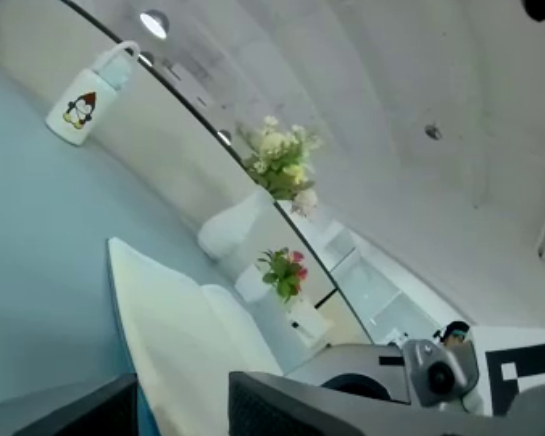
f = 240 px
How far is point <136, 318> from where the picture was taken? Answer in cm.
About 14.9 centimetres.
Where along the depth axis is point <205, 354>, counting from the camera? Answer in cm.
About 19.1 centimetres from the camera.
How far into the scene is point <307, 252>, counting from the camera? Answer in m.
Roughly 1.123 metres from the viewpoint.
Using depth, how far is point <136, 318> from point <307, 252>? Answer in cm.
101.0 centimetres or so.
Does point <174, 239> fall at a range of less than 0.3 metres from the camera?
No
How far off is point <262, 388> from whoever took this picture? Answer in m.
Roughly 0.074 metres from the viewpoint.
